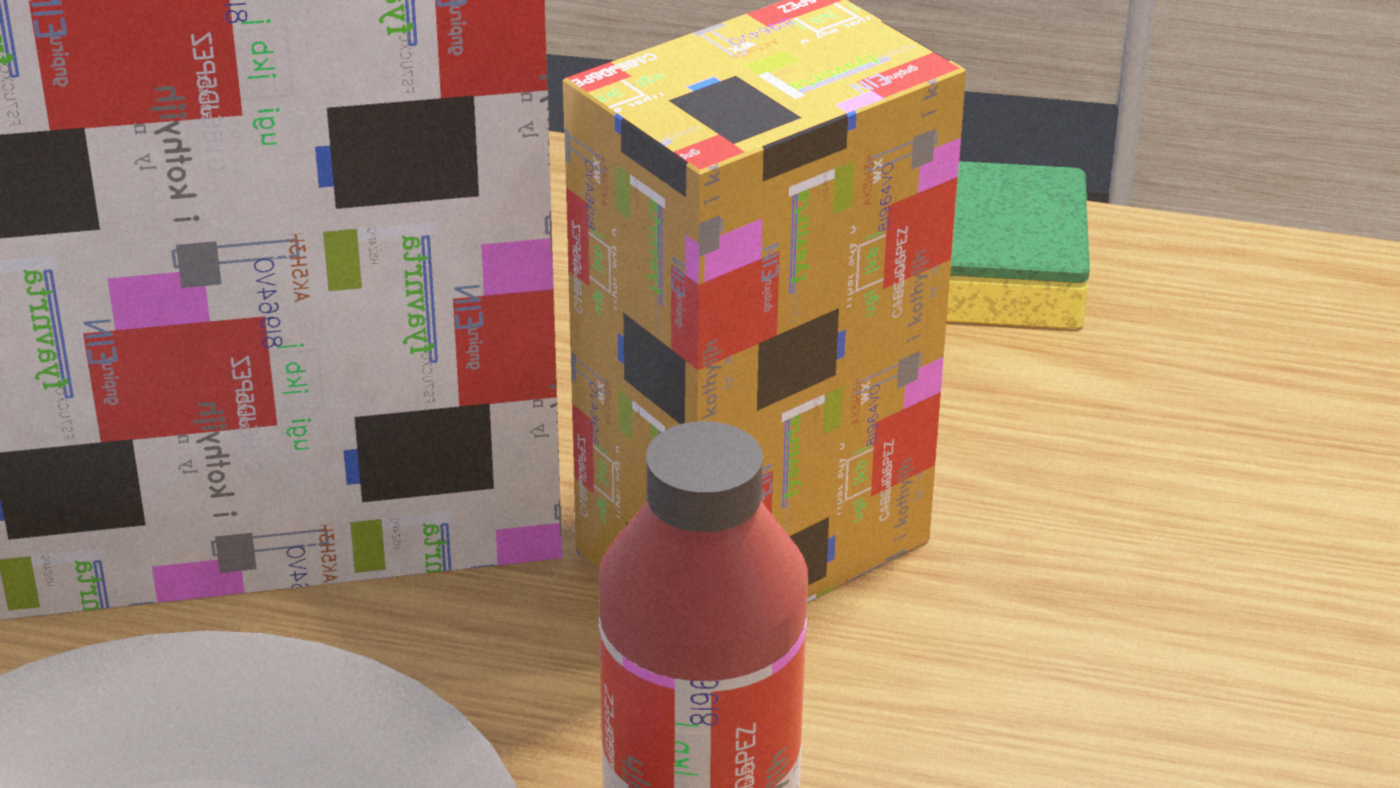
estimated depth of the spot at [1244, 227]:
995 mm.
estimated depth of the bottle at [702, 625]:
662 mm.
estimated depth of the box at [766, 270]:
724 mm.
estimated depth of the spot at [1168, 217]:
1000 mm.
